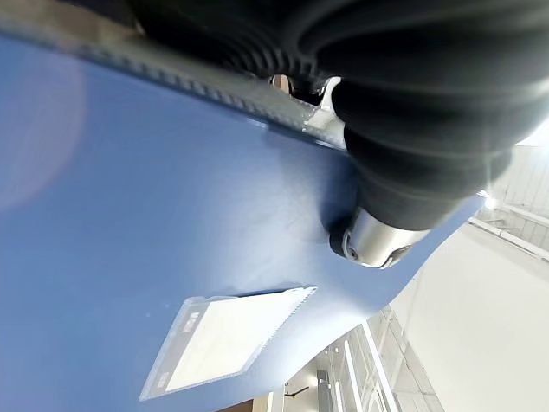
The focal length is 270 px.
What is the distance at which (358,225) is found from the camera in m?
0.090

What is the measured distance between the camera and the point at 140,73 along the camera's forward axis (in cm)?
6.3

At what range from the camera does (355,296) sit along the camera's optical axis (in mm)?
160

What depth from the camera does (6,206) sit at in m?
0.071

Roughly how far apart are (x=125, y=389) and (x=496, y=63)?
189mm

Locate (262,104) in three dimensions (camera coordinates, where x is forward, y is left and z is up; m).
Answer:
(0.080, 0.003, 0.029)

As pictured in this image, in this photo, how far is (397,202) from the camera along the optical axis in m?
0.069

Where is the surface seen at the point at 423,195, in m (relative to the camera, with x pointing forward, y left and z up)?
(0.061, -0.034, 0.002)

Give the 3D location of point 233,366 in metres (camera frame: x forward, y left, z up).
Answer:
(0.165, 0.026, -0.100)

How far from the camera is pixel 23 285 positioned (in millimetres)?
87

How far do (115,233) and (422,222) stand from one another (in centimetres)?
9.2

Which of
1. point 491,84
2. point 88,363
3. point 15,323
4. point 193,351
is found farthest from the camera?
point 193,351

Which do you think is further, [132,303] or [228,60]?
[132,303]

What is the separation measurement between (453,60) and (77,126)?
7.7cm

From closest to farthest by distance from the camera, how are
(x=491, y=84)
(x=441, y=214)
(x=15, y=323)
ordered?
(x=491, y=84)
(x=441, y=214)
(x=15, y=323)

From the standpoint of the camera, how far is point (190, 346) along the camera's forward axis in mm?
137

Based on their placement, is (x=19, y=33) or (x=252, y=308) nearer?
(x=19, y=33)

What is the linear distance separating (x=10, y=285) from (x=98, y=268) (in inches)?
0.94

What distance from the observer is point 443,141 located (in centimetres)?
5.1

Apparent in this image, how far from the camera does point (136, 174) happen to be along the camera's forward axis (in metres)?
0.078

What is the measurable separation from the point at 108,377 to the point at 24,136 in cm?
12.2

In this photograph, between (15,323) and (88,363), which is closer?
(15,323)

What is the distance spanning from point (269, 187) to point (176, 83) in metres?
0.041
